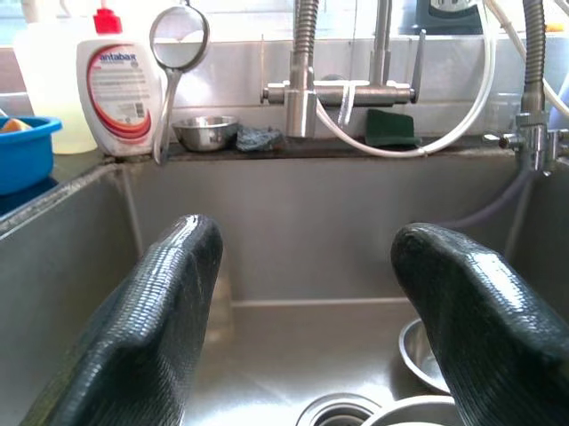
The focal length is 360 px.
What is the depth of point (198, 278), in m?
0.079
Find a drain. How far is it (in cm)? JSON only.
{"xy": [339, 408], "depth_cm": 37.4}
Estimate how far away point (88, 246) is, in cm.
36.3
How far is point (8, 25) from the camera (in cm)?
48.9
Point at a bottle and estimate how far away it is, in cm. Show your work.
Location: (117, 73)
Edge pixels: (77, 82), (158, 73)
Span in the image = √((158 − 77)² + (82 − 73)²) = 81 px
Real span ≈ 9.1 cm
Depth = focal length × real span ÷ span in the image = 360 × 9.1 ÷ 81 = 40.4 cm
